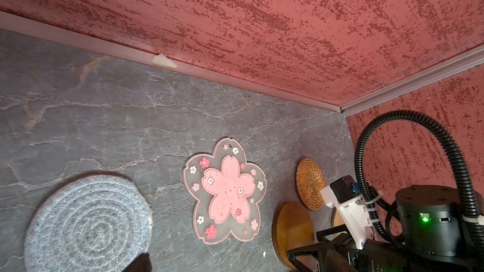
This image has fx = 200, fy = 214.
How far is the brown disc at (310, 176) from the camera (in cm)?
42.0
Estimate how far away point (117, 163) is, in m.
0.23
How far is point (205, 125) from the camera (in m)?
0.32
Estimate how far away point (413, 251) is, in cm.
22.1
